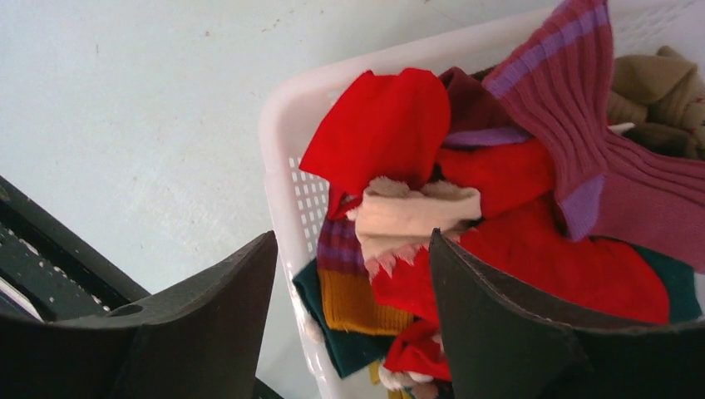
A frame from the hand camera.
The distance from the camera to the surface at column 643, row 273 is 24.8 cm.
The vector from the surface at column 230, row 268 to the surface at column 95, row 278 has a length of 36.6 cm.
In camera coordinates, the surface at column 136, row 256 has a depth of 36.6 cm.
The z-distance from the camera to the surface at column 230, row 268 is 10.1 cm.
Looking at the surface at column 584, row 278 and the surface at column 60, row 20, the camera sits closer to the surface at column 584, row 278.
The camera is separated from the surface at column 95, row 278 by 37.2 cm.
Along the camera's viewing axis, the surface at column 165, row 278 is 36.5 cm out.
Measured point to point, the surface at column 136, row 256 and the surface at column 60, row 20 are 25.0 cm apart.
